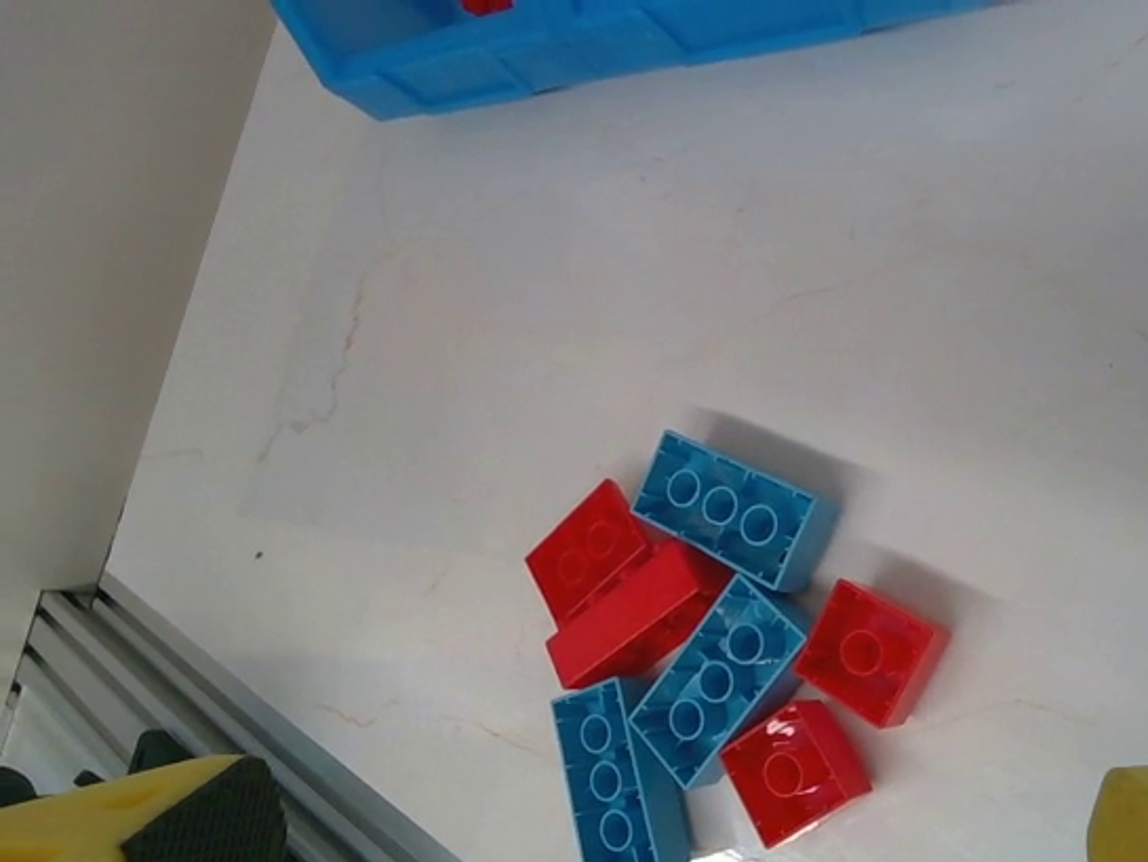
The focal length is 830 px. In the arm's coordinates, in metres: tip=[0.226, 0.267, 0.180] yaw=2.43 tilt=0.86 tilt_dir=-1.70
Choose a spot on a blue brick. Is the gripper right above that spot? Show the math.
Blue brick: at (742, 515)
Going straight down, the gripper lands at: (1005, 737)
Gap right in the image ~ -0.072 m
Gap up in the image ~ 0.068 m
Image right, in the arm's axes = (cos(yaw), sin(yaw)) = (cos(2.43), sin(2.43)) = (-0.757, 0.653)
Image up, in the arm's axes = (-sin(yaw), cos(yaw)) = (-0.653, -0.757)
Move = gap right * image right + gap up * image up = -0.072 * (-0.757, 0.653) + 0.068 * (-0.653, -0.757) = (0.010, -0.098) m
Goal = tip + move = (0.226, 0.267) + (0.010, -0.098) = (0.236, 0.169) m
Distance to move = sqrt(0.010**2 + (-0.098)**2) = 0.099 m
Lined up (within 0.02 m)? 0.099 >= 0.02, so no
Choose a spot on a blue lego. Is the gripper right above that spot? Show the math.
Blue lego: at (727, 679)
Going straight down, the gripper lands at: (1005, 737)
Gap right in the image ~ -0.082 m
Gap up in the image ~ 0.016 m
Image right, in the arm's axes = (cos(yaw), sin(yaw)) = (cos(2.43), sin(2.43)) = (-0.757, 0.653)
Image up, in the arm's axes = (-sin(yaw), cos(yaw)) = (-0.653, -0.757)
Move = gap right * image right + gap up * image up = -0.082 * (-0.757, 0.653) + 0.016 * (-0.653, -0.757) = (0.052, -0.066) m
Goal = tip + move = (0.226, 0.267) + (0.052, -0.066) = (0.278, 0.201) m
Distance to move = sqrt(0.052**2 + (-0.066)**2) = 0.084 m
Lined up (within 0.02 m)? 0.084 >= 0.02, so no
